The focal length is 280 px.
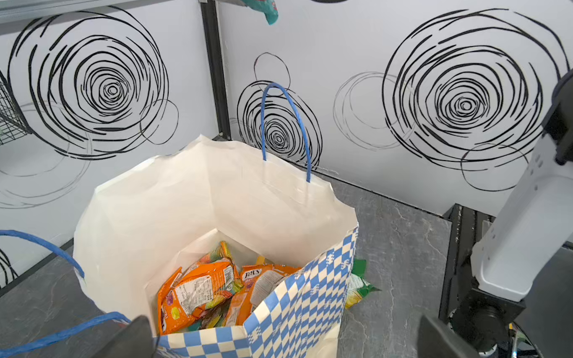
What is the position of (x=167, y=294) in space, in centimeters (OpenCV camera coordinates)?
(-20.0, 17.9, 47.7)

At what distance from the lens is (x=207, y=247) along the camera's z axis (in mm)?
536

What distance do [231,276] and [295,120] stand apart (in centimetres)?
48.1

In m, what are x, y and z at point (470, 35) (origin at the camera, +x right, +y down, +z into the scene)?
(0.341, -0.249, 0.511)

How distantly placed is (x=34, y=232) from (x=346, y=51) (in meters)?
0.765

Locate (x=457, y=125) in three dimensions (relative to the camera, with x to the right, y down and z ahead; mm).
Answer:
(371, -109, 604)

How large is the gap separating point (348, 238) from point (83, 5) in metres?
0.610

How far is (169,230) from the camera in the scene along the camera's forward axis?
45.0cm

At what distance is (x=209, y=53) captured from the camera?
0.825 m

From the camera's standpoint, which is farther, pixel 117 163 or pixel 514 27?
pixel 117 163

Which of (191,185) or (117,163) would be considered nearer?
(191,185)

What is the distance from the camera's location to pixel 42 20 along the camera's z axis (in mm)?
489

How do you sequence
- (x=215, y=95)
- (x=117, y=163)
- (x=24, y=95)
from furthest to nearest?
(x=215, y=95), (x=117, y=163), (x=24, y=95)

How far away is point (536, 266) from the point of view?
32.6 cm

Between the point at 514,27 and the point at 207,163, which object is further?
the point at 514,27

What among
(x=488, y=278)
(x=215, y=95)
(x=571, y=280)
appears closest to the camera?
(x=488, y=278)

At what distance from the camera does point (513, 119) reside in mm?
547

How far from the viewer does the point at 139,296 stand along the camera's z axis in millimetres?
428

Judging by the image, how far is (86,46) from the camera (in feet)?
1.837

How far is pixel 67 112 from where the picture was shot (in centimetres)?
57.1

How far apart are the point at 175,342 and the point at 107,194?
203mm

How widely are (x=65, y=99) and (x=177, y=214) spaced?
361 millimetres

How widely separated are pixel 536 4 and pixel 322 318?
0.569 m
